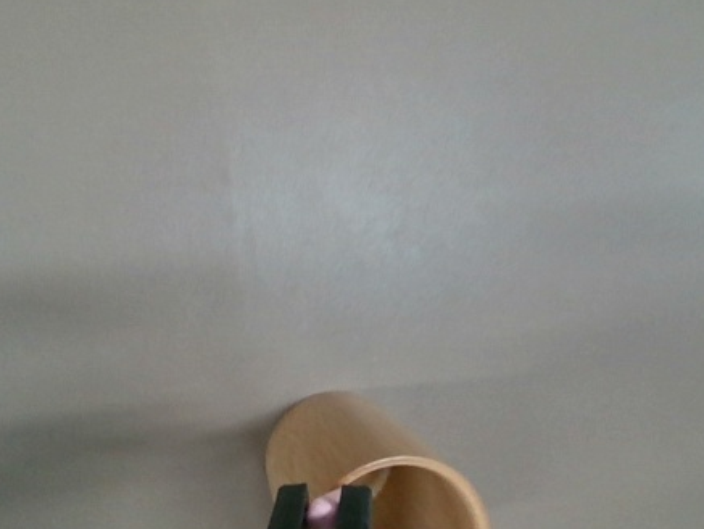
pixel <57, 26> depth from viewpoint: 33 cm.
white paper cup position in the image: Not found.
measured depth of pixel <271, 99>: 35 cm.
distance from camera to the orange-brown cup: 31 cm.
